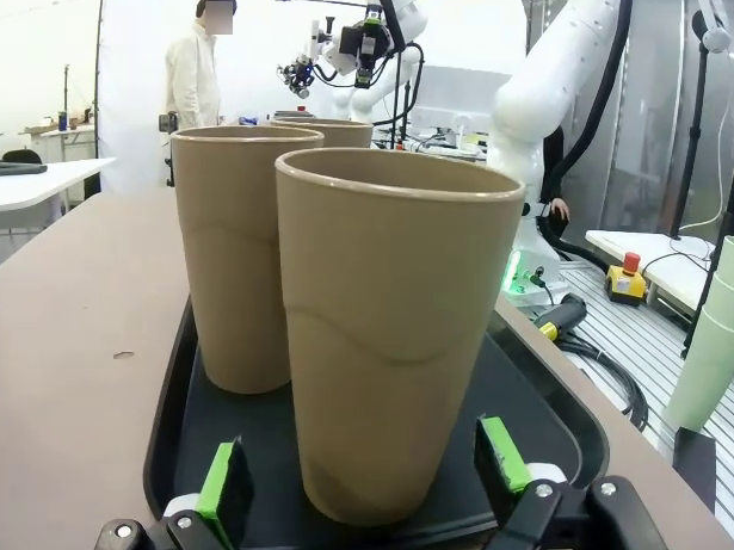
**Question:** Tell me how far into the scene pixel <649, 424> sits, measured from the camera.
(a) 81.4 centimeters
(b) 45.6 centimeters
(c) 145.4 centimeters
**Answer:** b

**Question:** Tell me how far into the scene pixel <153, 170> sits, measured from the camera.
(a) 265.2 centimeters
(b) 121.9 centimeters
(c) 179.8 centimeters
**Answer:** a

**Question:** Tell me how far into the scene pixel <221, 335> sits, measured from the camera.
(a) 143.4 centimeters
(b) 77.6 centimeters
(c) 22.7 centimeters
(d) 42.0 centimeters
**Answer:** c

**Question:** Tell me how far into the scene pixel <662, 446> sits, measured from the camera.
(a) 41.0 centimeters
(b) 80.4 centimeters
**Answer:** a

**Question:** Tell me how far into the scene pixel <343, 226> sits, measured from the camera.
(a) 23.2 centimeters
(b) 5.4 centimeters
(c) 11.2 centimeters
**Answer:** c

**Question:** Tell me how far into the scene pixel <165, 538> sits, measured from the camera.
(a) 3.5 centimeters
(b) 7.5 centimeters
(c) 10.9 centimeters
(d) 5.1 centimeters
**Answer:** b

